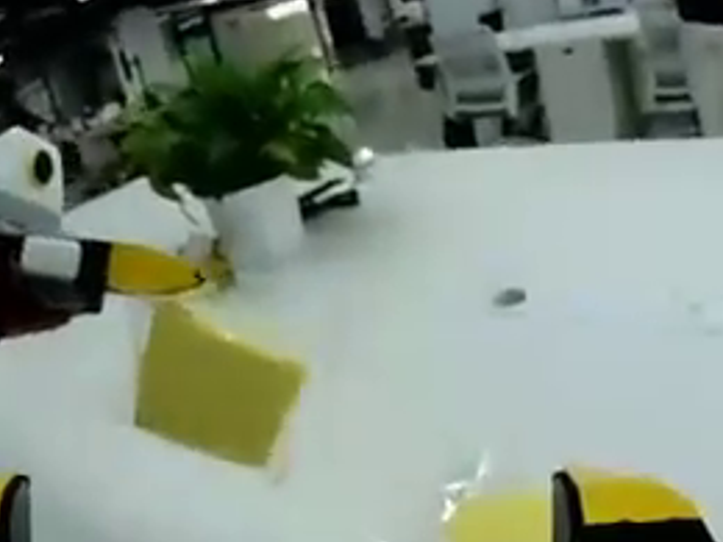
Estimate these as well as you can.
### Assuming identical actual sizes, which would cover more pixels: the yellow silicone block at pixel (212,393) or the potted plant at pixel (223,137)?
the yellow silicone block

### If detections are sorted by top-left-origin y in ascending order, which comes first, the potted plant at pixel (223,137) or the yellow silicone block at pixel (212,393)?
the potted plant

